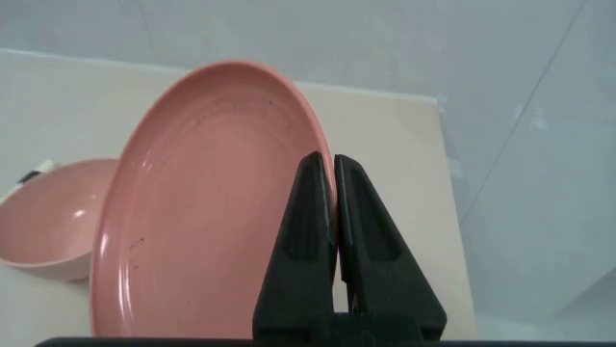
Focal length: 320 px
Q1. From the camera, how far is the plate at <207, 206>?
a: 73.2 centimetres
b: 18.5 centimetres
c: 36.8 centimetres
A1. b: 18.5 centimetres

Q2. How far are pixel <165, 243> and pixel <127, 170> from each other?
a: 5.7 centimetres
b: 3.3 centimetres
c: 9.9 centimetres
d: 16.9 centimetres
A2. a: 5.7 centimetres

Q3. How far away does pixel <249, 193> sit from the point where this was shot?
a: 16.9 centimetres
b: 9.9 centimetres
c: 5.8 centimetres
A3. a: 16.9 centimetres

